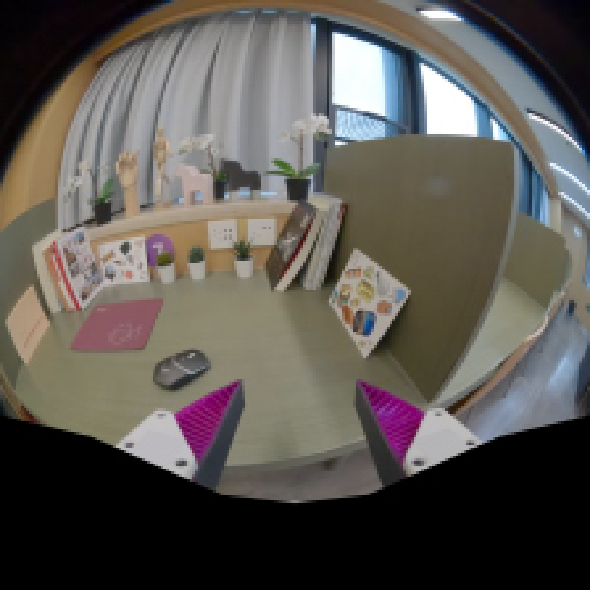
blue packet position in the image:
not in frame
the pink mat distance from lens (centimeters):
43.5
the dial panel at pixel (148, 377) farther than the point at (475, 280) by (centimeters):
not in this picture
